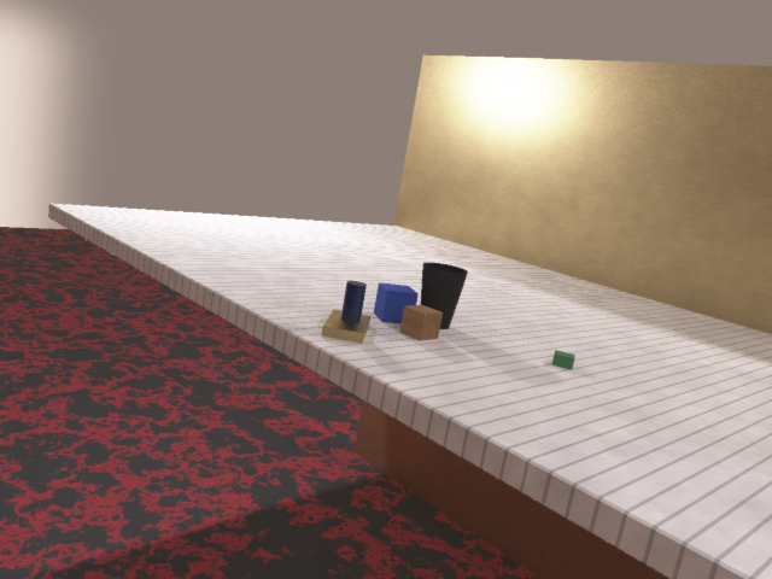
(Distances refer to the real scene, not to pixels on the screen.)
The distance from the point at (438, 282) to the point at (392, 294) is 6.2 cm.
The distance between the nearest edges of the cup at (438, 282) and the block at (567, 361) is 14.2 cm.
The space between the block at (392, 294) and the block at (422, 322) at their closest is 2.5 cm.
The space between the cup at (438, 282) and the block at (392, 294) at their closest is 0.9 cm.
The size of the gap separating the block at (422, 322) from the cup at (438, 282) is 2.6 cm.
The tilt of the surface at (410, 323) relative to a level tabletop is 90 degrees.
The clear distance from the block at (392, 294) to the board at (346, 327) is 3.0 cm.
